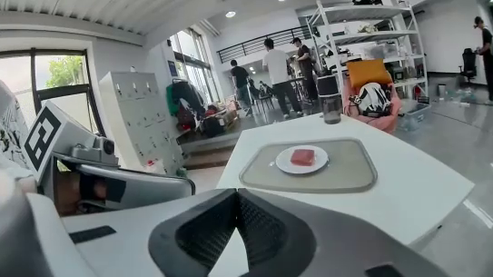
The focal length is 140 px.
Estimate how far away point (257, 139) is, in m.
0.682
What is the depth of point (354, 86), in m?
1.352
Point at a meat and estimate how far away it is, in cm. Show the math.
Position in the image: (300, 156)
Edges: (290, 157), (314, 157)
Size in the image = 314 − 290 = 24 px
True size ≈ 6.7 cm
Distance from the camera = focal length × true size ÷ size in the image = 140 × 6.7 ÷ 24 = 39.1 cm
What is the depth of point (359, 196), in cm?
19.9
